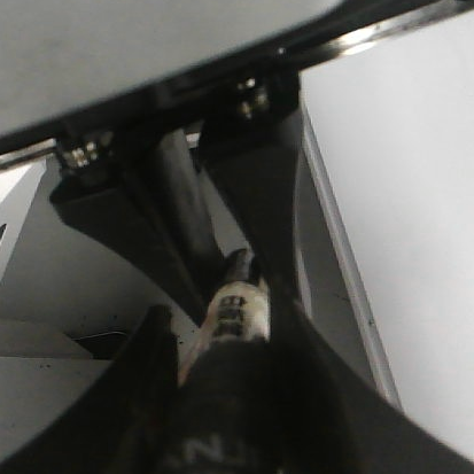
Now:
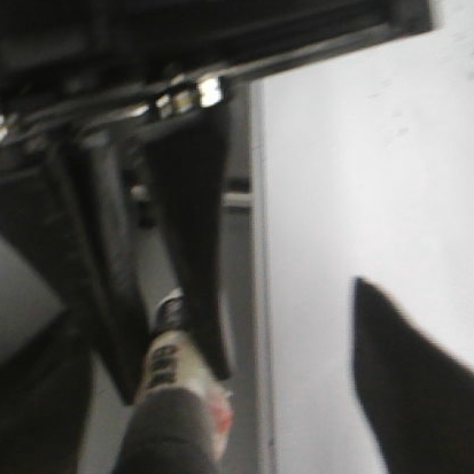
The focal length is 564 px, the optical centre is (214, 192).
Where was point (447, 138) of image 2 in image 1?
out of view
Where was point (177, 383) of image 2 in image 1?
moved
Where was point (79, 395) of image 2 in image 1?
on the gripper
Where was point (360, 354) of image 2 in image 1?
on the gripper
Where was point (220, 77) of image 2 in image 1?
moved
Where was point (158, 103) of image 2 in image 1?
moved
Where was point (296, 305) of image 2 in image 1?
[363, 195]
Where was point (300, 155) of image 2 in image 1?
hidden
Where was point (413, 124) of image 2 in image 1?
out of view
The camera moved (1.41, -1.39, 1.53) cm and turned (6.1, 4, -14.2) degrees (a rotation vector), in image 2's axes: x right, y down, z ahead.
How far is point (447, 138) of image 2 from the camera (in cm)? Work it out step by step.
Match in image 1: out of view, so can't triangulate
Depth ≈ 40.8 cm
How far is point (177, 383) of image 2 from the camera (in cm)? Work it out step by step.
Match in image 1: it moved, so can't triangulate
Depth ≈ 13.6 cm
